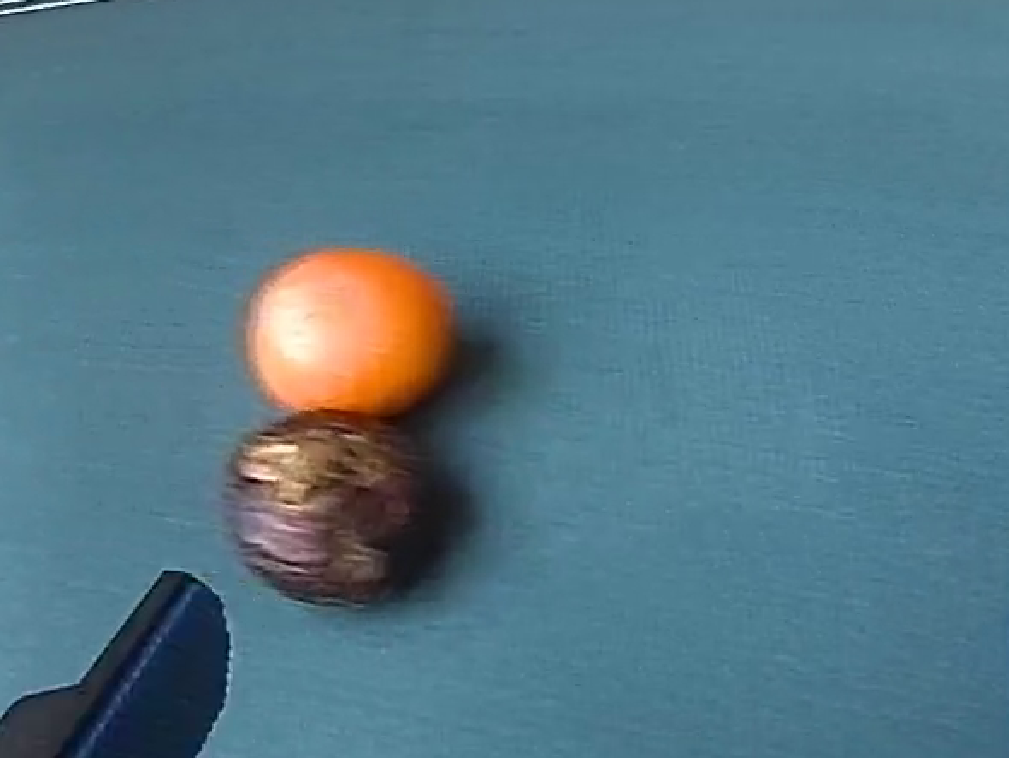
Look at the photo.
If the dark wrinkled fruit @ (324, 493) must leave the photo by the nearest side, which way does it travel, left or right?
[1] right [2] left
2
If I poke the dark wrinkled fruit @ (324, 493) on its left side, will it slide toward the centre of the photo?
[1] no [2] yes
2
